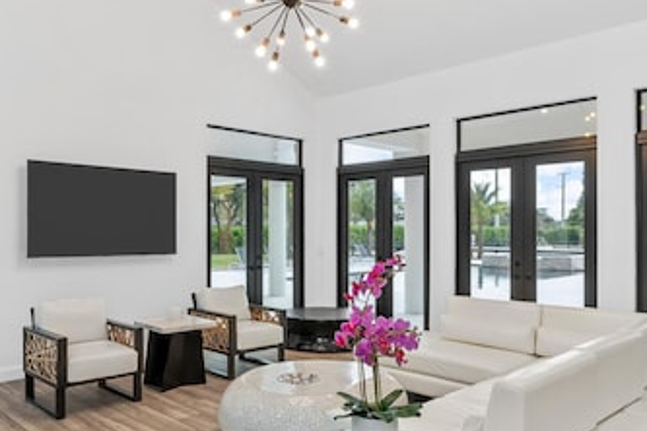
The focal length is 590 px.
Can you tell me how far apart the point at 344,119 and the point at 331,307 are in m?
2.59

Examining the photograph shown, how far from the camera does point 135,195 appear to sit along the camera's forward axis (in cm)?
620

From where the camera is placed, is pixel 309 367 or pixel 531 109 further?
pixel 531 109

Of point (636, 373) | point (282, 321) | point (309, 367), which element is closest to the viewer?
point (636, 373)

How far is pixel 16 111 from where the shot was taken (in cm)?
541

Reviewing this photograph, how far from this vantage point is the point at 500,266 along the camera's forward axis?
6.83 meters

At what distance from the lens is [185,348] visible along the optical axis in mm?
5301

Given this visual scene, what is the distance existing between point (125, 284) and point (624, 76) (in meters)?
5.37

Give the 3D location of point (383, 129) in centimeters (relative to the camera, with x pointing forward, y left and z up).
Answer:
(774, -75, 111)

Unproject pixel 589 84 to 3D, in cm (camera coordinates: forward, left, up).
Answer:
(603, -257, 127)

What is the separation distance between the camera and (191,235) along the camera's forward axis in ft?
22.4

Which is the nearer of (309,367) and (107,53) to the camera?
(309,367)

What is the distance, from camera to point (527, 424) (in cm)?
244

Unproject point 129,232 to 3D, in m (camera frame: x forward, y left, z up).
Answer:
(6.14, 2.09, -0.18)

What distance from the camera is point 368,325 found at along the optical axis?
2.24m

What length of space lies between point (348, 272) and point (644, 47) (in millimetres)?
4366

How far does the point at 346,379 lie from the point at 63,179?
11.4ft

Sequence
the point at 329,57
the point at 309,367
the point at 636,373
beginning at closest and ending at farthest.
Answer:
the point at 636,373
the point at 309,367
the point at 329,57

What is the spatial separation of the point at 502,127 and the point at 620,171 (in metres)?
1.36

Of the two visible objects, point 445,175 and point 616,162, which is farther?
point 445,175

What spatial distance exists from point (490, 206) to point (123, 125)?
4.19 metres

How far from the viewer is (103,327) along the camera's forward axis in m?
5.25

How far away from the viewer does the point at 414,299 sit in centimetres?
769
